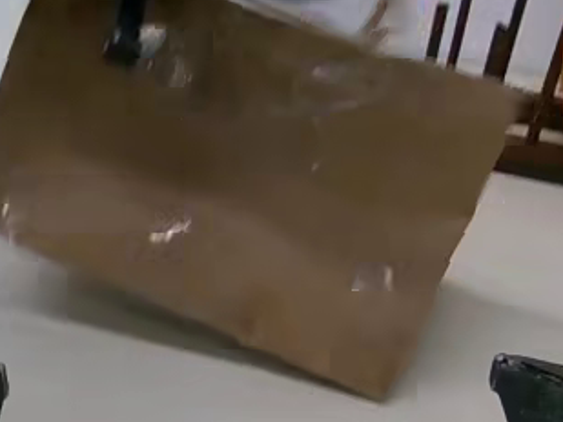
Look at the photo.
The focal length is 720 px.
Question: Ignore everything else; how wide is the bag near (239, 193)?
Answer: 12.0cm.

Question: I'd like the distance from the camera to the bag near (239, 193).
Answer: 27.9cm.

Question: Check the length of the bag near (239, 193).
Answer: 18.6cm.

